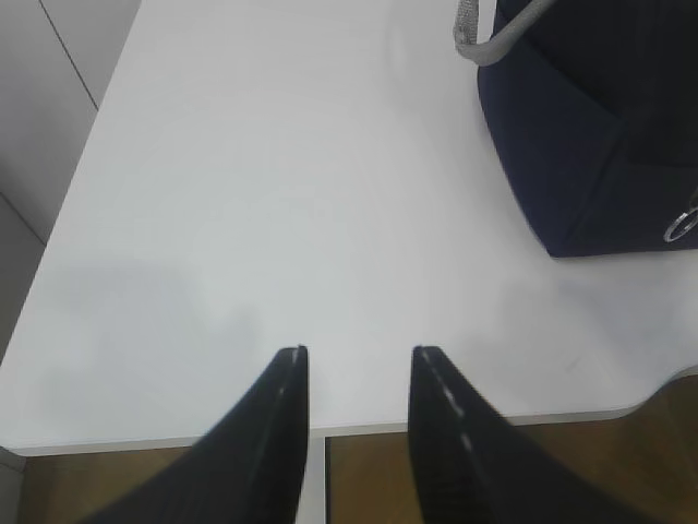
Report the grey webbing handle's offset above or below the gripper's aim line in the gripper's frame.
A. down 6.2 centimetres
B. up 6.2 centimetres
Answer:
B. up 6.2 centimetres
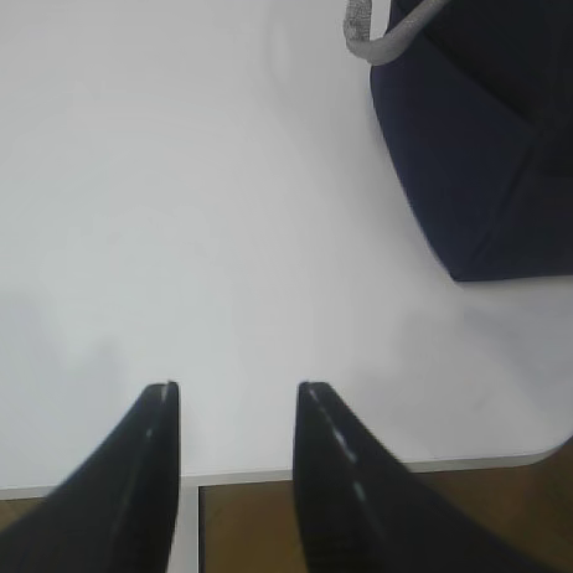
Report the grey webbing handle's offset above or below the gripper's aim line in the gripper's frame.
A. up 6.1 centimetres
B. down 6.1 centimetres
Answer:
A. up 6.1 centimetres
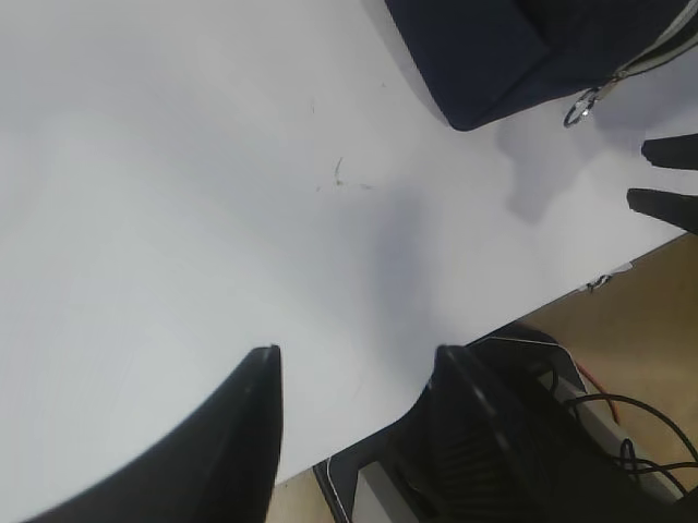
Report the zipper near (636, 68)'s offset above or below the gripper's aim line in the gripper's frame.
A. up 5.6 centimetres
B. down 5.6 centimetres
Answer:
A. up 5.6 centimetres
